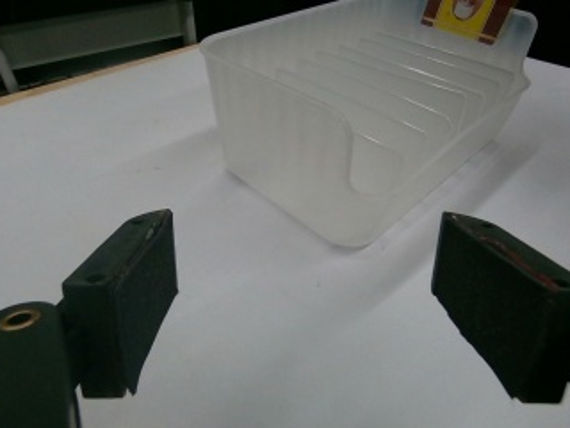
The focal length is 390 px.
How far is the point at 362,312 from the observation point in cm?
20.9

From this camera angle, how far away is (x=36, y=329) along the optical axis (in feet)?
0.19

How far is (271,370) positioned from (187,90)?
301 millimetres

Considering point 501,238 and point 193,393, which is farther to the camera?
point 193,393

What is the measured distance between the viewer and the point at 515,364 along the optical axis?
7.6 cm

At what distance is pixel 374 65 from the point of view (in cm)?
33.9

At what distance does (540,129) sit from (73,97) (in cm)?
44.3

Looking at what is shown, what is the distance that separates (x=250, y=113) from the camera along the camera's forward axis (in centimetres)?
22.5

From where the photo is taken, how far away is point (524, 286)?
2.87 inches

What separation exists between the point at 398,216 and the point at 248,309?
114 mm

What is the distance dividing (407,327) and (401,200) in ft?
0.24

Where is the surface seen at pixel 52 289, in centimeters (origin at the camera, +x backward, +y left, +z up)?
(-20.8, 13.0, -4.2)

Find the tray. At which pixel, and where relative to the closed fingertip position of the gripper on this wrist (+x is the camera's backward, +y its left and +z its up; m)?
(291,115), offset (-0.086, 0.001, 0.059)

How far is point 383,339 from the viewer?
7.79 inches

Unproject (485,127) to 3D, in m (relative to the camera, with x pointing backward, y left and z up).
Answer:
(-0.285, -0.144, 0.062)

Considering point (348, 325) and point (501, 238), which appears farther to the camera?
point (348, 325)

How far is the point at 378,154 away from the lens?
8.81 inches

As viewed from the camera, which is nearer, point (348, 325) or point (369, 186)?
point (348, 325)
